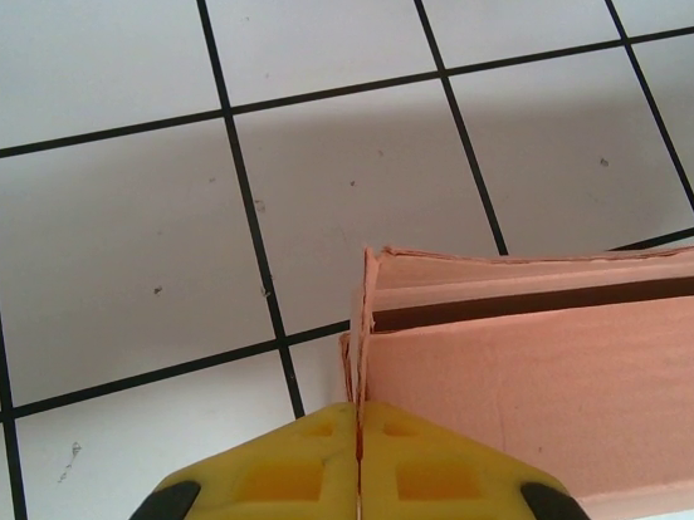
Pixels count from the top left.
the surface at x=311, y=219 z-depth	206 mm
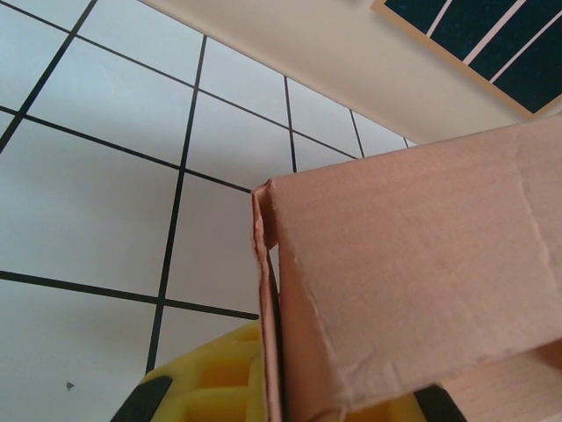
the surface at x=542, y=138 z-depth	72 mm
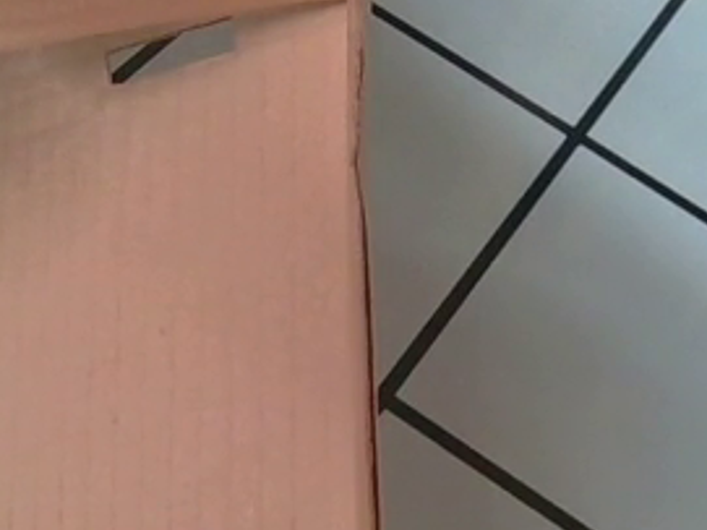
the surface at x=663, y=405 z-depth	239 mm
